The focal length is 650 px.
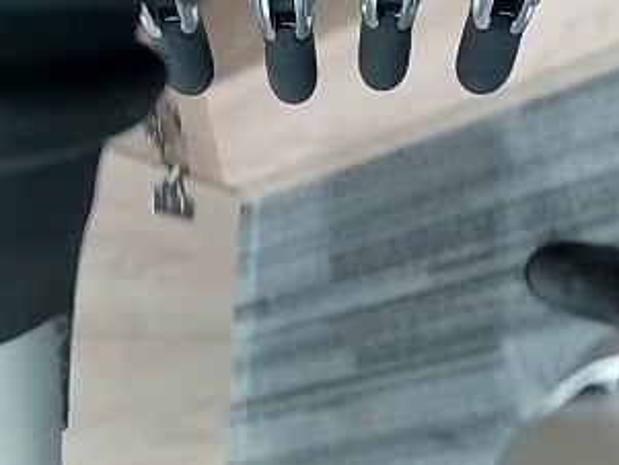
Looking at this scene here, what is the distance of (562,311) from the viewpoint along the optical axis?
0.578 meters

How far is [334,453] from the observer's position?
633 mm

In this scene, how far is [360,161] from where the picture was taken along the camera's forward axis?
2.109 ft

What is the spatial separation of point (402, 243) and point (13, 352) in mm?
575

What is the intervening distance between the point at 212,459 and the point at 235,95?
0.345 meters

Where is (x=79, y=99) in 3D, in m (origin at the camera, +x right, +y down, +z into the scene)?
(-0.020, -0.011, 0.053)

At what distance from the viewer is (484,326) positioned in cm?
60.1

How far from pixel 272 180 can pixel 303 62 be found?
18.52 inches

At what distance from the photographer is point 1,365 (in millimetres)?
66

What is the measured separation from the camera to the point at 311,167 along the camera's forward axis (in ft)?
2.059

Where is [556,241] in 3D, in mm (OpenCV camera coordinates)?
(218, 7, 588)

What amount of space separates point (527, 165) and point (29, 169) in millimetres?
592

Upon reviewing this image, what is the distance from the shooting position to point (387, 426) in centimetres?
62.0

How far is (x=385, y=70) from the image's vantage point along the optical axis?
180 millimetres

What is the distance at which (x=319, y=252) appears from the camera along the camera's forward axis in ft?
2.140

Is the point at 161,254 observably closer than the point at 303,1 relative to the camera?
No

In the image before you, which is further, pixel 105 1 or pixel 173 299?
pixel 173 299

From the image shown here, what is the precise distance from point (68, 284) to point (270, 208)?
0.601 metres

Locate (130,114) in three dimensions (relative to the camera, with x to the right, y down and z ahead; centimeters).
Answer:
(-1.8, -1.2, 6.2)

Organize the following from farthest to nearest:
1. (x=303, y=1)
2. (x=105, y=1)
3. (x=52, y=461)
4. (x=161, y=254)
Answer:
(x=161, y=254) > (x=303, y=1) > (x=52, y=461) > (x=105, y=1)

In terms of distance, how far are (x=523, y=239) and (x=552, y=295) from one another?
55mm

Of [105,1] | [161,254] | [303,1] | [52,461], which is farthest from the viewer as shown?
[161,254]
